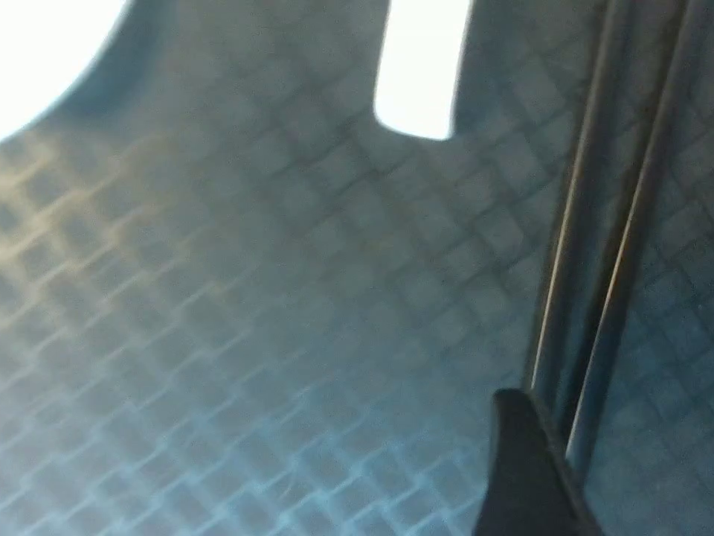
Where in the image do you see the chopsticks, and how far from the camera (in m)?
(568, 225), 0.143 m

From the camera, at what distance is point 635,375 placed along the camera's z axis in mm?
151

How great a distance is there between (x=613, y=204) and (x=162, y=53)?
0.097 metres

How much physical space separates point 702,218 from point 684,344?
0.092 ft

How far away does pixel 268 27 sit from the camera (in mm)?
133

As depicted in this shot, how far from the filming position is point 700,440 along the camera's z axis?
6.11 inches

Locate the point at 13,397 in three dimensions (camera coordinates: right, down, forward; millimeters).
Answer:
(-76, 28, 149)

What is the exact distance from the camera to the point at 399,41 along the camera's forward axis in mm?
131

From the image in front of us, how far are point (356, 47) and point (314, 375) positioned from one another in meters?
0.070

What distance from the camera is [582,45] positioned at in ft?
0.444

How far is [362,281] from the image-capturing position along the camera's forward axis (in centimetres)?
14.5

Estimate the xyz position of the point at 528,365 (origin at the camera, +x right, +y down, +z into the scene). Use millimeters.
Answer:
(38, 22, 150)

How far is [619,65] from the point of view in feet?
0.446

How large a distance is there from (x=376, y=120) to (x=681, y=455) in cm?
10.4

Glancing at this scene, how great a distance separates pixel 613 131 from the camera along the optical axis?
139 millimetres
